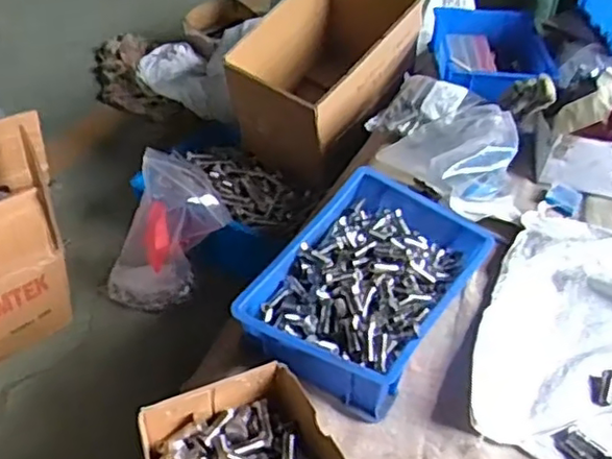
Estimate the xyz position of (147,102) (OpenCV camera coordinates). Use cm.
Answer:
(-40.0, -31.9, 168.3)

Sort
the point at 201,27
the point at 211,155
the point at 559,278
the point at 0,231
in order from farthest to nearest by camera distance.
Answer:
the point at 201,27
the point at 211,155
the point at 0,231
the point at 559,278

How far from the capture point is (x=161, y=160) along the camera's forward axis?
108.1 centimetres

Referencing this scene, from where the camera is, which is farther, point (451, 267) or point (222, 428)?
point (451, 267)

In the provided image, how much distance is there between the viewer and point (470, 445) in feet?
2.084

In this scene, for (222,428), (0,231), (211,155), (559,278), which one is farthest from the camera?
(211,155)

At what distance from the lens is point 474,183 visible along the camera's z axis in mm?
921

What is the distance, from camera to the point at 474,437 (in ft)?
2.096

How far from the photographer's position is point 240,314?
2.162ft

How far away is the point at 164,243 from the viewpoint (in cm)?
112.4

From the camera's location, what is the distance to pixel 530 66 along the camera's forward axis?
3.913ft

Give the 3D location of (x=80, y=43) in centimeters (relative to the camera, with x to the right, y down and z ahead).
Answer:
(-68.1, -56.2, 201.0)

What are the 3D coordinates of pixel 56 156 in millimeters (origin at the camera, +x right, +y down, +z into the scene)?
(-606, -176, 1616)

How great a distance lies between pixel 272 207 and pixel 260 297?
0.513 meters

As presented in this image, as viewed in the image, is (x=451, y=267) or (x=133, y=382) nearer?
(x=451, y=267)

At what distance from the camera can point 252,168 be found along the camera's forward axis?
4.145ft

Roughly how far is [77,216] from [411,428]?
0.995 m

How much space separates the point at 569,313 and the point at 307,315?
0.316 meters

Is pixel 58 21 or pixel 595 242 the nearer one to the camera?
pixel 595 242

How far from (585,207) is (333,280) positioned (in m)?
0.454

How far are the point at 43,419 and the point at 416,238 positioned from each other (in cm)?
62.6

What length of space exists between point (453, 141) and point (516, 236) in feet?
0.563

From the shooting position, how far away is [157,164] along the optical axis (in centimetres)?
108.3
